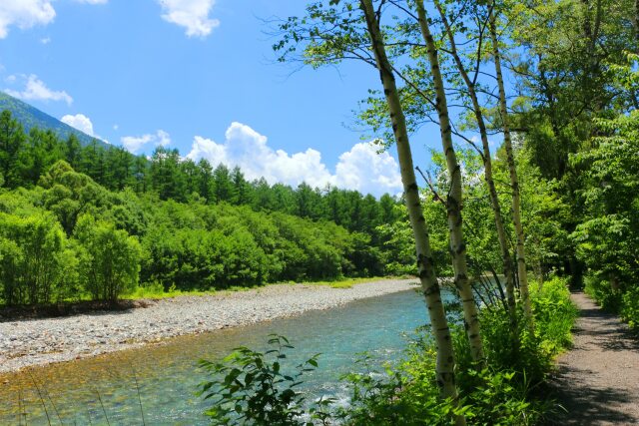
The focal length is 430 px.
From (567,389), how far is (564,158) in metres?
21.5

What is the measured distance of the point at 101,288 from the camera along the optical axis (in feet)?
90.5

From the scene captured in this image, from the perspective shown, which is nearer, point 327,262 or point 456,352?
point 456,352

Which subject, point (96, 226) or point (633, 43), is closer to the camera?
point (633, 43)

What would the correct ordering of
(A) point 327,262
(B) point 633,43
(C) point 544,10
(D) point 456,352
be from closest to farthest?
(D) point 456,352 → (C) point 544,10 → (B) point 633,43 → (A) point 327,262

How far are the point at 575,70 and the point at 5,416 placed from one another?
15723 millimetres

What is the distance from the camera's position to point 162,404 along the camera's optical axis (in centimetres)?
1030

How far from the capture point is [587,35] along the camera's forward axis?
40.5 feet

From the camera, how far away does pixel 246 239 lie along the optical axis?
5319cm

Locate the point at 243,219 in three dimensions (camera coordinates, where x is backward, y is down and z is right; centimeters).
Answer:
(-6538, 106, -1160)

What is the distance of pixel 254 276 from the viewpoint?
49031mm

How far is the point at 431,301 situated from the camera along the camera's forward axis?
11.0ft

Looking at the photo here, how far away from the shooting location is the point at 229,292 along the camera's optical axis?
41719 mm

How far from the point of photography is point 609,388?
259 inches

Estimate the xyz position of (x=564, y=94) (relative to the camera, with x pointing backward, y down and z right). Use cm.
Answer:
(-1003, -277, 571)

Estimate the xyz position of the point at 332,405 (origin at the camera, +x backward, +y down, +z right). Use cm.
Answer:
(-1010, 452, 32)

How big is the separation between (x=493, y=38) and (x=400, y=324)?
640 inches

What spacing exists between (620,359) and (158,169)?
79.9m

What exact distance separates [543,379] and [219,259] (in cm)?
4209

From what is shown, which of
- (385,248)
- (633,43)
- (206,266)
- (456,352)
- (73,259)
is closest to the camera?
(456,352)

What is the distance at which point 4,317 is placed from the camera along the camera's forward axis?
22.0 meters

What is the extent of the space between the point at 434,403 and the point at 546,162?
26.6 m

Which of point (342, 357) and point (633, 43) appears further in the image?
point (342, 357)
